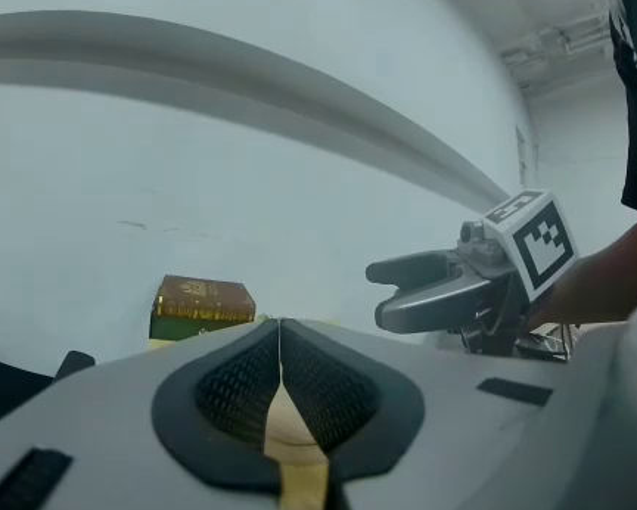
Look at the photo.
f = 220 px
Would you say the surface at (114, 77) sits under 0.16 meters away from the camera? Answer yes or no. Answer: No
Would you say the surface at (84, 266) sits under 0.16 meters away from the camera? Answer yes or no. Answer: No
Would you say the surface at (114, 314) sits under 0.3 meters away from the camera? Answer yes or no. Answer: No
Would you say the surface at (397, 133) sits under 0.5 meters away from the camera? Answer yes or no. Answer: No
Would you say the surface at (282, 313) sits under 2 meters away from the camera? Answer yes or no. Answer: Yes
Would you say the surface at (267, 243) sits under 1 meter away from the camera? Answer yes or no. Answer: Yes
